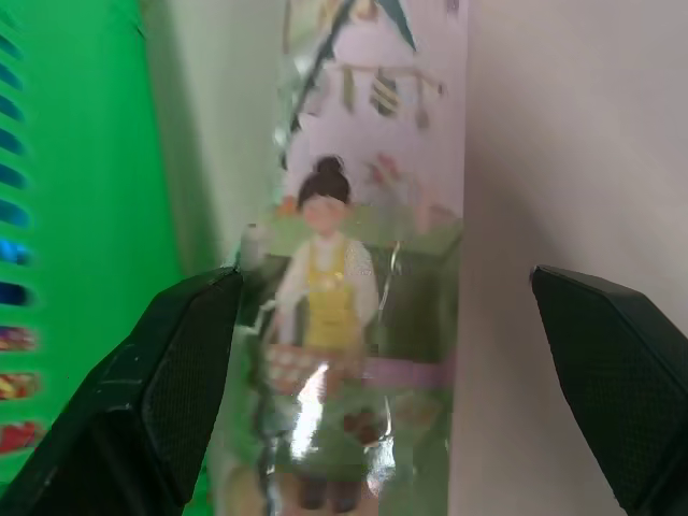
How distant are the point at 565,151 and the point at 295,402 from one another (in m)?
0.119

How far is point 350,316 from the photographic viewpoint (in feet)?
0.284

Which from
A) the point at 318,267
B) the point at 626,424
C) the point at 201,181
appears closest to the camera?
the point at 626,424

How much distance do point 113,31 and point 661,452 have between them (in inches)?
10.16

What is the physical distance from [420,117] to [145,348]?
0.075m

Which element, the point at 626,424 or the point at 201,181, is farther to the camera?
the point at 201,181

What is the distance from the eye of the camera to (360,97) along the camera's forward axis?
0.095m

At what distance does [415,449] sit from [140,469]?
49 millimetres

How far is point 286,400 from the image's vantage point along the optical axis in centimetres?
8.5

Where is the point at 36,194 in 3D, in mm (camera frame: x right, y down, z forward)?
(-108, -22, 148)

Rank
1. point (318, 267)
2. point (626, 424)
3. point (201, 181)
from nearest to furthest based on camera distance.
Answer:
point (626, 424) < point (318, 267) < point (201, 181)

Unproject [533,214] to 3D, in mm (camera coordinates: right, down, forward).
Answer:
(61, -14, 136)

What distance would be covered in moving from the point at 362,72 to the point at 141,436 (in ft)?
0.274

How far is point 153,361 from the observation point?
0.061m

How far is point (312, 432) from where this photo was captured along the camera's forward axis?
0.082m

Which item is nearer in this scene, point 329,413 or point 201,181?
point 329,413

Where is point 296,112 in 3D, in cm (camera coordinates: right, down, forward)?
(-1.1, -3.3, 9.8)

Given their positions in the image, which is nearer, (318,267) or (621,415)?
(621,415)

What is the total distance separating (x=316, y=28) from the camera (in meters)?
0.100

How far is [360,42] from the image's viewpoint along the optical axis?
97mm

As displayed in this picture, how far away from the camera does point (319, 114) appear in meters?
0.095

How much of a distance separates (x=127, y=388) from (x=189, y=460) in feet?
0.064

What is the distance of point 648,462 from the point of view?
0.063 m
